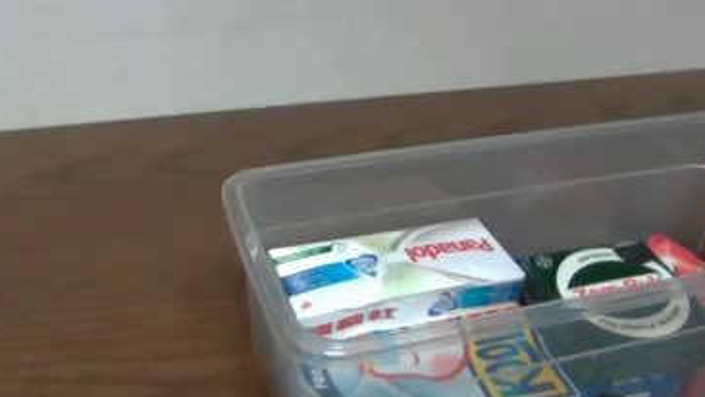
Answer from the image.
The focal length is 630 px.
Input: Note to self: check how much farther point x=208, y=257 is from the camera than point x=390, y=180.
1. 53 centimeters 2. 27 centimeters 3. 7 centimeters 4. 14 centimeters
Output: 3. 7 centimeters
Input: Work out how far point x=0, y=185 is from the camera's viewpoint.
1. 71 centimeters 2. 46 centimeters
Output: 2. 46 centimeters
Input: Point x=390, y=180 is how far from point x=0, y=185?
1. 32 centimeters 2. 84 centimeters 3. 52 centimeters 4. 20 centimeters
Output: 1. 32 centimeters
